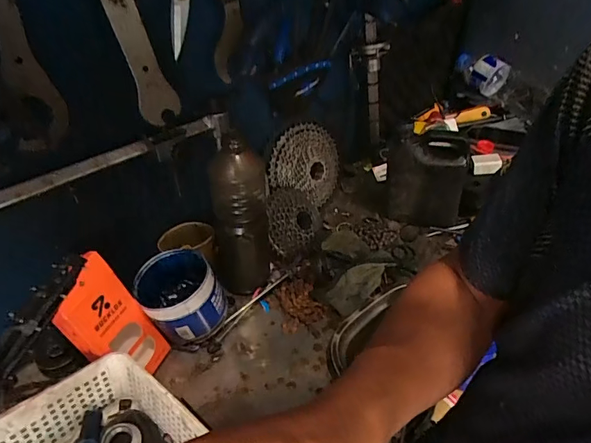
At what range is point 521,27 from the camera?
2.892 ft

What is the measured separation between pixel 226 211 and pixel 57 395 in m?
0.281

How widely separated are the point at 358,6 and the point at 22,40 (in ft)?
1.565

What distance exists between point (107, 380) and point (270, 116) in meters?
0.456

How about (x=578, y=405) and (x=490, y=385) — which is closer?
(x=578, y=405)

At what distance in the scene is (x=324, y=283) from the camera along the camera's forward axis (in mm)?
632

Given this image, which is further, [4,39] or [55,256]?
[55,256]

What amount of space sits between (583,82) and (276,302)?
517 mm

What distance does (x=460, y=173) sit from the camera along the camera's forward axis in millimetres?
701

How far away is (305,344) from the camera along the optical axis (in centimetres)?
60.3

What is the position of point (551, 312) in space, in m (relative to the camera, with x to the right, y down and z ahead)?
(0.145, 0.051, 0.233)

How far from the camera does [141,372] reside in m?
0.496

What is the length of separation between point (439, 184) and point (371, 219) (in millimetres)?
146

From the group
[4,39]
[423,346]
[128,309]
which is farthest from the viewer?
[128,309]

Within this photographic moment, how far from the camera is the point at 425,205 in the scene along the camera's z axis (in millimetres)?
734

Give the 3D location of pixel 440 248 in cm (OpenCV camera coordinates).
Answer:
(25.5, 4.7, 72.8)

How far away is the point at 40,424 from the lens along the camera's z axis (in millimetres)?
467

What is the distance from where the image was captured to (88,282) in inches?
19.37

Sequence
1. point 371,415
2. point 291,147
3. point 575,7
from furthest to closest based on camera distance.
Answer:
point 575,7 > point 291,147 > point 371,415

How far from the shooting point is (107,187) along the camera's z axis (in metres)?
0.530

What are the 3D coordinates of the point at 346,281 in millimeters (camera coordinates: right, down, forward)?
(78, 92, 637)

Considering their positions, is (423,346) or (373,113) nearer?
(423,346)

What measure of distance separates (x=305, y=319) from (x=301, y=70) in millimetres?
379
